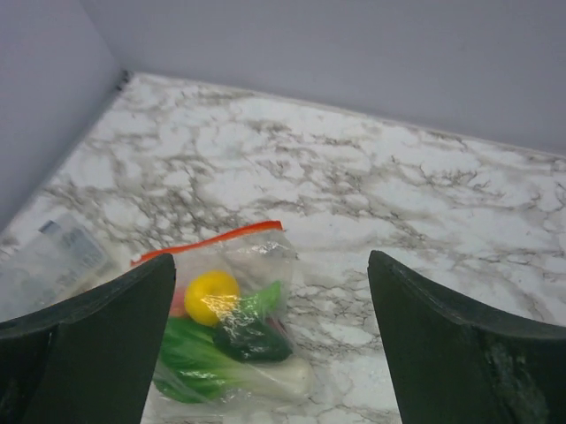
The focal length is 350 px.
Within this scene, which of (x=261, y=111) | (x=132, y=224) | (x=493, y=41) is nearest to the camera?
(x=493, y=41)

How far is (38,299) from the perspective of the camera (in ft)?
1.869

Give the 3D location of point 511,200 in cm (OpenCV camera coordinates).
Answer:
(37.9, -2.3, 57.5)

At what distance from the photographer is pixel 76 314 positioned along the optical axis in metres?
0.084

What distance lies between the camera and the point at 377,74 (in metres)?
0.619

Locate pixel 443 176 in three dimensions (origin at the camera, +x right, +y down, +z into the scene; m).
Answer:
(0.280, -0.067, 0.612)

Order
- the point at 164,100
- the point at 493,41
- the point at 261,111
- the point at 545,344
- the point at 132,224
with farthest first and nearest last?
the point at 164,100 > the point at 261,111 > the point at 132,224 > the point at 493,41 > the point at 545,344

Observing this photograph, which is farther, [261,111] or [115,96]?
[115,96]

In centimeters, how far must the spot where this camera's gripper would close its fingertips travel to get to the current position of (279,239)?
44.1

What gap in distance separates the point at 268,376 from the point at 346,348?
0.121 metres

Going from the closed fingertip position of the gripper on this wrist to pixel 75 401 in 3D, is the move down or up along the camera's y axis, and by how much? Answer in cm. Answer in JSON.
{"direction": "down", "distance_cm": 2.3}

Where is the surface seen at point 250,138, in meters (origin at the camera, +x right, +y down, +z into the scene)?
(-0.070, -0.154, 0.706)

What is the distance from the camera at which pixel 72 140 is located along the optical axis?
2.606 feet

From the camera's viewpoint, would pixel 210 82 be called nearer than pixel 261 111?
No

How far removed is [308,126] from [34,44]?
560 millimetres

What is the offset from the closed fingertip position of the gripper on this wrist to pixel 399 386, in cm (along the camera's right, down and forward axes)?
(4.3, 3.7, -3.7)

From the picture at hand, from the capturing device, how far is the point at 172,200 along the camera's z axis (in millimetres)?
654

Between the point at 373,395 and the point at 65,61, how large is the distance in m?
0.866

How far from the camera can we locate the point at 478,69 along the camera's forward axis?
53.9 centimetres

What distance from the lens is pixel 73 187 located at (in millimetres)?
698

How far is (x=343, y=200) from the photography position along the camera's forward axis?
612 mm

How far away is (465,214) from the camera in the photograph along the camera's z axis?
22.54 inches

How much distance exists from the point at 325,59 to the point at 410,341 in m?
0.621

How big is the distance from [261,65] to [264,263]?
40.5 cm

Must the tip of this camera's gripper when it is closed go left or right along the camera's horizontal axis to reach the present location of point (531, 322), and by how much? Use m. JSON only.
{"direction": "right", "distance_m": 0.057}

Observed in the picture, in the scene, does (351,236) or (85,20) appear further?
(85,20)

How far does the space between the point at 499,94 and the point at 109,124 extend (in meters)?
0.776
